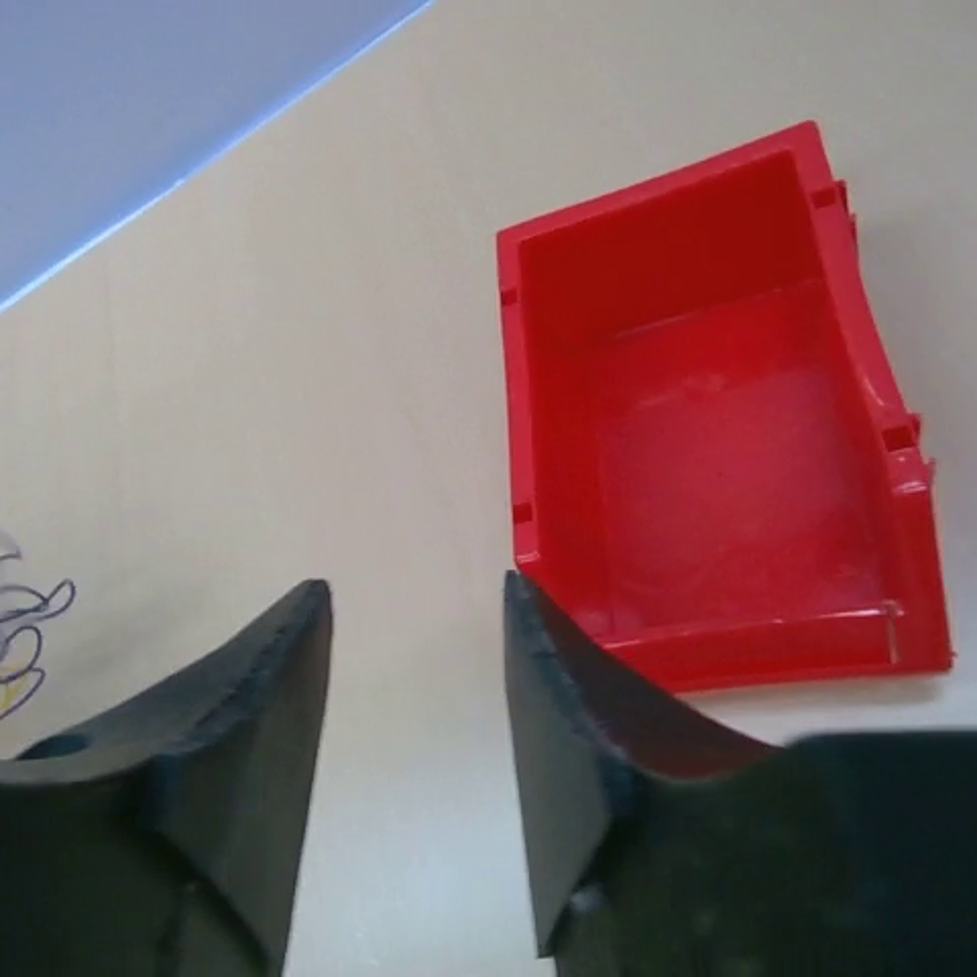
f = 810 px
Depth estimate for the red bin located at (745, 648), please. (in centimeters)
25.6 cm
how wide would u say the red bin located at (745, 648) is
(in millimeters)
118 mm
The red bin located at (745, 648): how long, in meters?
0.182 m
